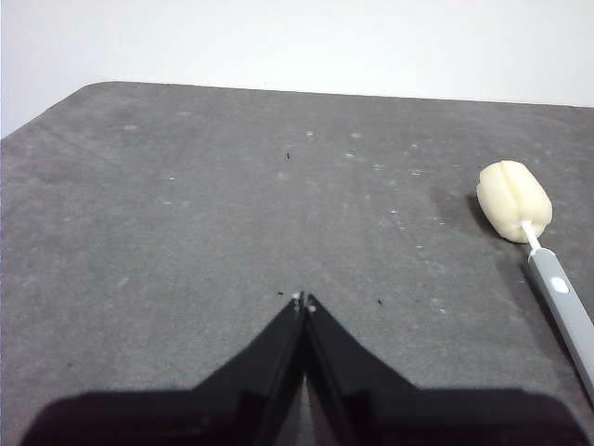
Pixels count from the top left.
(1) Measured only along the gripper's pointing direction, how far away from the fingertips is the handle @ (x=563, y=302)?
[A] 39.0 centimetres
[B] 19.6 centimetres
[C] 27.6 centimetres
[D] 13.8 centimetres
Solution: [D] 13.8 centimetres
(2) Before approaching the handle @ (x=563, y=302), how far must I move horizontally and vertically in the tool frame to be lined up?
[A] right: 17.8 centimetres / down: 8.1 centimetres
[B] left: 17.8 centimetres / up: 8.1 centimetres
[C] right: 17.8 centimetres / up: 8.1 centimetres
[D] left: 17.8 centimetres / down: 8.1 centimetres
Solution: [A] right: 17.8 centimetres / down: 8.1 centimetres
